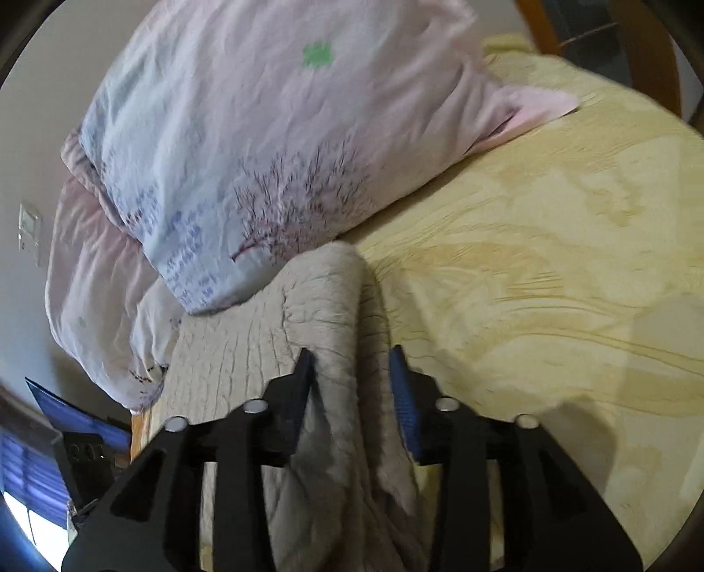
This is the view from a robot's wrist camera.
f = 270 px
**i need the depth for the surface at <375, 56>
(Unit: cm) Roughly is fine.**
13 centimeters

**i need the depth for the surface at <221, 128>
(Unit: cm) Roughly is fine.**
15 centimeters

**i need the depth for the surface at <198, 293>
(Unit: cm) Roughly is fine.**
25 centimeters

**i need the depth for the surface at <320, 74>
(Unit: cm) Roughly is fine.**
13 centimeters

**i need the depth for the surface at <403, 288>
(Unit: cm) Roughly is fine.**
17 centimeters

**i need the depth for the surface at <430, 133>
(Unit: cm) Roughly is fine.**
16 centimeters

